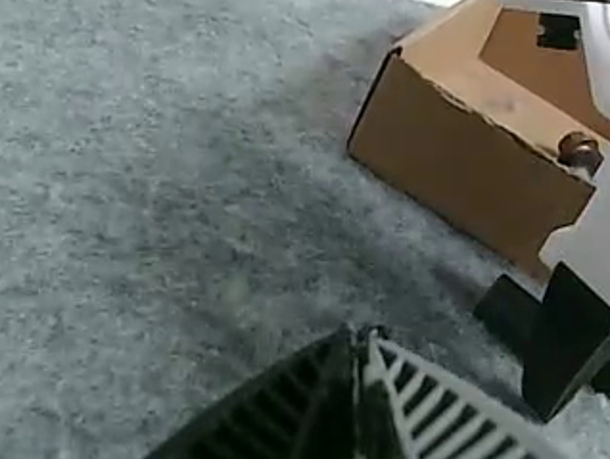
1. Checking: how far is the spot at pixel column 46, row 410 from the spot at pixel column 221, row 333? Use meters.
0.05 m
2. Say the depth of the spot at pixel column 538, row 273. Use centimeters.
33 cm
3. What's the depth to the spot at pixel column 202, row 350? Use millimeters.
247 mm
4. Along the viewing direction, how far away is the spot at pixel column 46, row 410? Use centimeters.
22 cm
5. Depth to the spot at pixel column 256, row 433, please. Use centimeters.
11 cm
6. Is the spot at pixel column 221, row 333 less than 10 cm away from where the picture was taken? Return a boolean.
False
